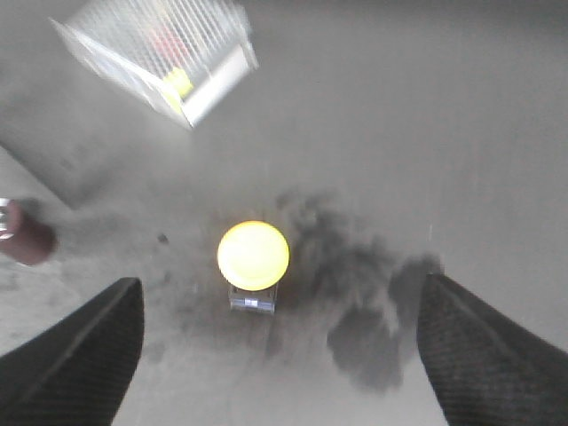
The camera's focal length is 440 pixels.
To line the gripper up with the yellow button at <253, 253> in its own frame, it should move 1.3 centimetres left and 4.4 centimetres down.
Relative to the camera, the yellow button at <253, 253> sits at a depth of 24.2 centimetres.
